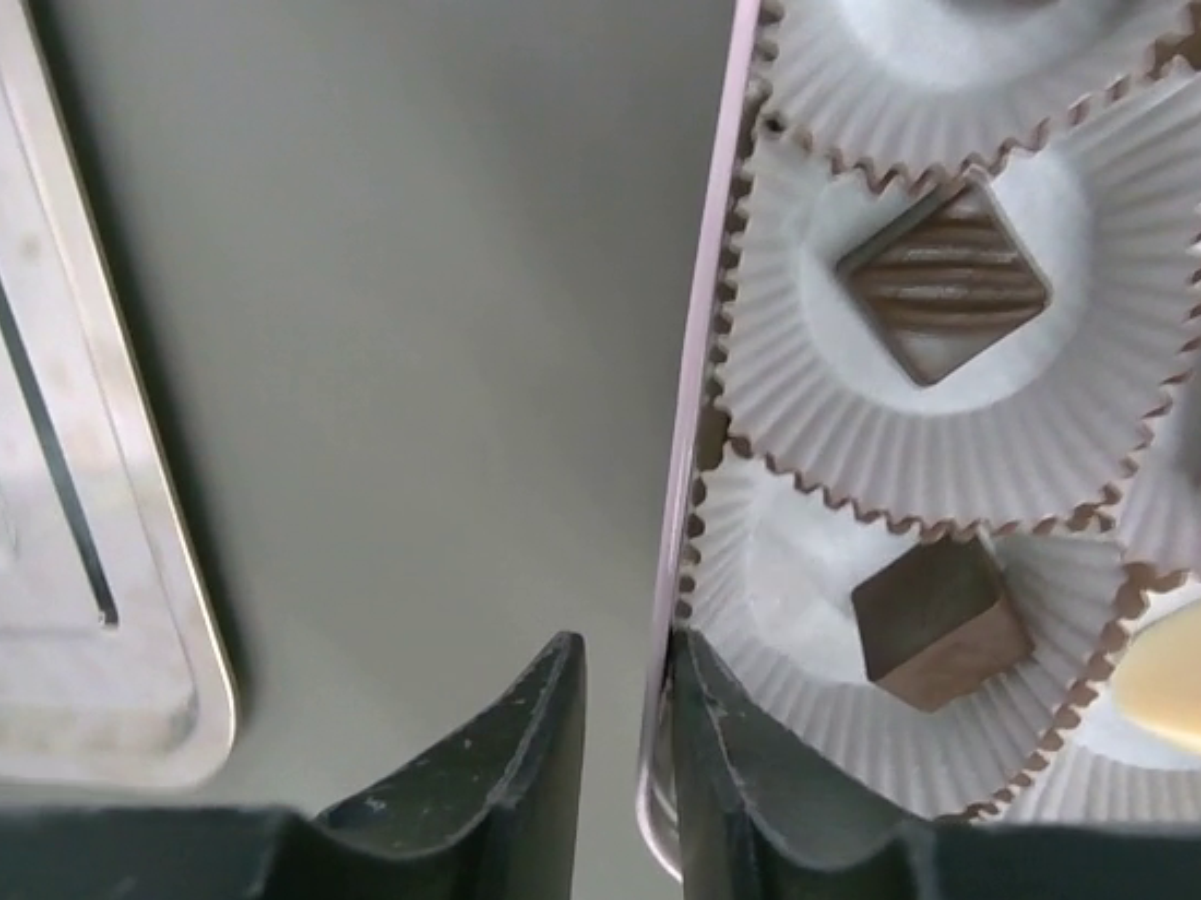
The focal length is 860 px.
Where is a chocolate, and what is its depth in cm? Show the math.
Pixel: (942, 628)
Opposite edges: (865, 658), (1004, 589)
Size in pixels = sqrt((1004 - 865)^2 + (658 - 589)^2) = 155 px
Real size: about 2.8 cm
Distance from the camera = focal length * real size / size in pixels = 860 * 2.8 / 155 = 15.5 cm
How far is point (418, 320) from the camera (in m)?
0.180
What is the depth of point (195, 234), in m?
0.185
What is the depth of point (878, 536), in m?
0.165
